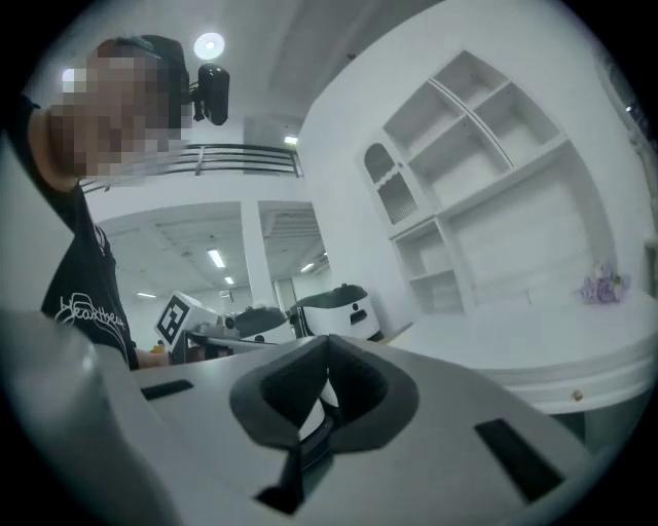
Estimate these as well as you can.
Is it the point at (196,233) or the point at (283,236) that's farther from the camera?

point at (283,236)

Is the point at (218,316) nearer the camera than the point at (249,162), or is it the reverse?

point at (218,316)

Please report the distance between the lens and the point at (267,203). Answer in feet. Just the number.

6.3

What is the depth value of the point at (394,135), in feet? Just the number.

2.6

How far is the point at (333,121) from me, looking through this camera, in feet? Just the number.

4.8

